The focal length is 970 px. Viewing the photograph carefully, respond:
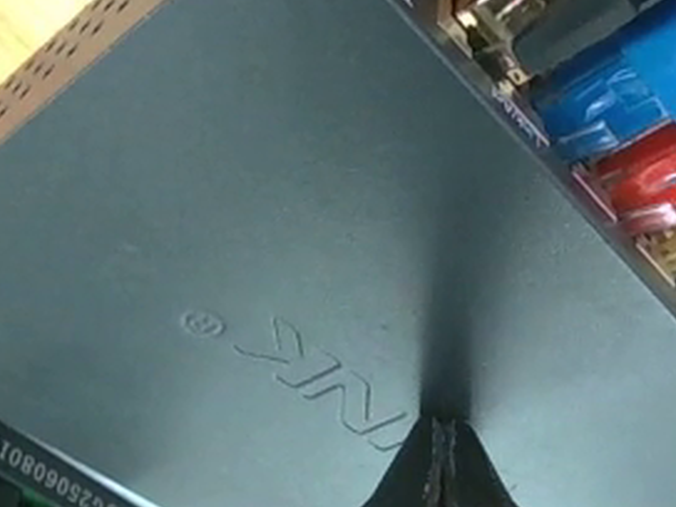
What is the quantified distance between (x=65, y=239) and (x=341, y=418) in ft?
0.155

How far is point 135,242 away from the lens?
12.4cm

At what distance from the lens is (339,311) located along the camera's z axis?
128 mm

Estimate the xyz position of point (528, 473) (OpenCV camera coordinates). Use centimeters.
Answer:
(3.0, 3.4, 14.8)

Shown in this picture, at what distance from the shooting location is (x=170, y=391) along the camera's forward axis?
0.482ft

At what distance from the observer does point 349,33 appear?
0.320 ft

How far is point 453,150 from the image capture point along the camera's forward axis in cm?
10.6

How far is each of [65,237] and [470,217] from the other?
0.051m

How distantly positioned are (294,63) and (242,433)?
7.0 centimetres

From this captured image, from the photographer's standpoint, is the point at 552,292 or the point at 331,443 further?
the point at 331,443

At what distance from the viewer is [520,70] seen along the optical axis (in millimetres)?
107

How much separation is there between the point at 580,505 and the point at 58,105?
0.099 m

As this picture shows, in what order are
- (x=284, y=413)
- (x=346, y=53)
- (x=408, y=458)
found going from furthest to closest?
(x=284, y=413) > (x=408, y=458) > (x=346, y=53)

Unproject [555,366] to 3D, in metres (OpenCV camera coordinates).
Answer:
(0.030, 0.015, 0.129)

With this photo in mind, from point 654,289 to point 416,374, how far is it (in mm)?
35

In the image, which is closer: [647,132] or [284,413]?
[647,132]

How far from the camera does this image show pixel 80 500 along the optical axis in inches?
8.53

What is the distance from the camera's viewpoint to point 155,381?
14.6 centimetres

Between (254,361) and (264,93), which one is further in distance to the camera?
(254,361)

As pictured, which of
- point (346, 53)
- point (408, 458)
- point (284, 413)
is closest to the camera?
point (346, 53)

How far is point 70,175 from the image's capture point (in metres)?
0.118

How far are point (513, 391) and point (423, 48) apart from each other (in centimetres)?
5.6

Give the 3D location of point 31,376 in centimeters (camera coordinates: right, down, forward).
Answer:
(-4.6, 1.9, 15.0)
